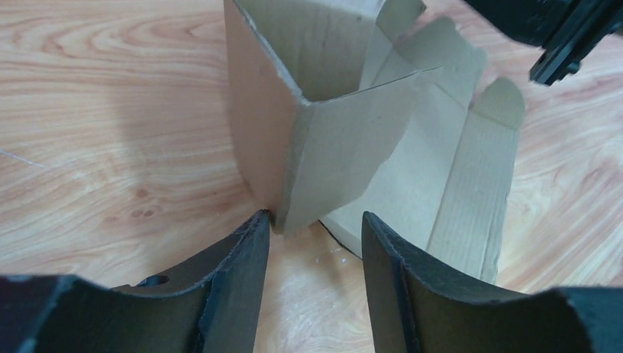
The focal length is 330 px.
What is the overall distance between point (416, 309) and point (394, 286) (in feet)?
0.061

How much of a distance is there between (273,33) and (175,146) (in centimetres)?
10.9

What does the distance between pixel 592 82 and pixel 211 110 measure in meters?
0.471

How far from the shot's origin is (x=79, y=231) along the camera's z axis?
0.159 meters

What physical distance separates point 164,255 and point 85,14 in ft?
0.477

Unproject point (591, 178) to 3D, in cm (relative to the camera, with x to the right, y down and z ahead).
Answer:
(29.9, 0.2, 34.4)

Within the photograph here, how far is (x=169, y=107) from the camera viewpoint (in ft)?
0.634

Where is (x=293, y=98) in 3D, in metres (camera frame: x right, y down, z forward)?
(-0.005, -0.022, 0.094)

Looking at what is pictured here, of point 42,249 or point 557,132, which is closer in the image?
point 42,249

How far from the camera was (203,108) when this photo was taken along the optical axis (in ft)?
0.659

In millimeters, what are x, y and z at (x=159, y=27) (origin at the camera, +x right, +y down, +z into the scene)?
(-94, -93, 206)

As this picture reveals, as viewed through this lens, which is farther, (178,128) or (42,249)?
(178,128)

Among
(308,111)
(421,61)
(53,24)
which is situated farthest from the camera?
(421,61)

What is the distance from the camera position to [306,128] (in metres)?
0.103

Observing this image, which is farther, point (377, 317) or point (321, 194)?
point (321, 194)

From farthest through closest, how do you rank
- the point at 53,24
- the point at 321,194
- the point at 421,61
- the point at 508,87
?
1. the point at 508,87
2. the point at 421,61
3. the point at 53,24
4. the point at 321,194

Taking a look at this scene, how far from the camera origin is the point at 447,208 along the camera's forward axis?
25.2 cm

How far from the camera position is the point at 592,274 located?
298 millimetres

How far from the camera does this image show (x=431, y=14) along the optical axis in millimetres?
318

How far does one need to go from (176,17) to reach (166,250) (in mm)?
146

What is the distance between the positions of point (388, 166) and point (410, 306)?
17.7 cm

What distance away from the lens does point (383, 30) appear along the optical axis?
10.95 inches

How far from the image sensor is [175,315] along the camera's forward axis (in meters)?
0.050
